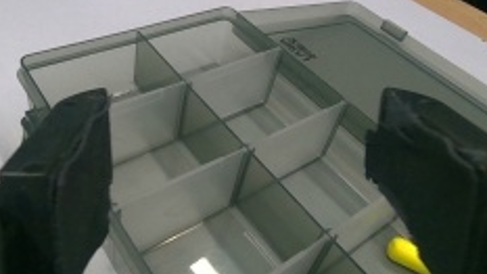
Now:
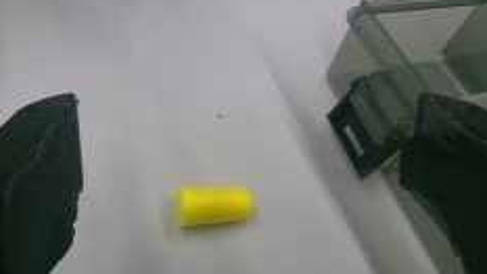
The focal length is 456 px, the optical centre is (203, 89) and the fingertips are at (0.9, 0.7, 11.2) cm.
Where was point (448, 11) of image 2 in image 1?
[110, 53]
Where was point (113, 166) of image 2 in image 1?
out of view
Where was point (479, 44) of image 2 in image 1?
[160, 72]
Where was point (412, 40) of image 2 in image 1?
[77, 82]
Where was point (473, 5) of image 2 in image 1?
[131, 44]
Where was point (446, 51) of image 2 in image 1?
[136, 81]
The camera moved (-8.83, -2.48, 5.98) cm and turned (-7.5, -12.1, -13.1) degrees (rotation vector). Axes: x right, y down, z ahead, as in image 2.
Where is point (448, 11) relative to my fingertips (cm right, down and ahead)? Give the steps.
Same point in image 1: (110, 53)
Lens distortion: small
Without the rotation = (110, 53) rotated by (7.5, 12.1, 13.1) degrees = (223, -16)
Parallax in x = 223 - 448 = -225 px
Pixels from centre = 223 - 203 = 20 px
Depth = (focal length · move right - pixels from centre · move ahead) / parallax = (456 · (-8.83) - 20 · 5.98) / (-225) = (-4026.48 - 119.6) / (-225) = -4146.08 / (-225) = 18.4 cm
Right of the camera = (x - centre x) · depth / focal length = (448 - 203) · 18.4 / 456 = 9.9 cm
Down from the camera = (y - centre y) · depth / focal length = (11 - 89) · 18.4 / 456 = -3.1 cm
Offset = (right, down, depth) - fingertips = (9.9, -3.1, 18.4) - (0.9, 0.7, 11.2) = (9.0, -3.8, 7.2) cm
Would closing now pinch that exact spot? no
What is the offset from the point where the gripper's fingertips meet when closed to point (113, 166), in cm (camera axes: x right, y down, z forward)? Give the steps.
Same point in image 1: out of view, so can't triangulate
Depth by eye ≈ 15.6 cm
Right of the camera = (x - centre x) · depth / focal length = (113 - 203) · 15.6 / 456 = -3.1 cm
Down from the camera = (y - centre y) · depth / focal length = (166 - 89) · 15.6 / 456 = 2.6 cm
Offset = (right, down, depth) - fingertips = (-3.1, 2.6, 15.6) - (0.9, 0.7, 11.2) = (-4.0, 1.9, 4.4) cm
Would closing now pinch that exact spot? no
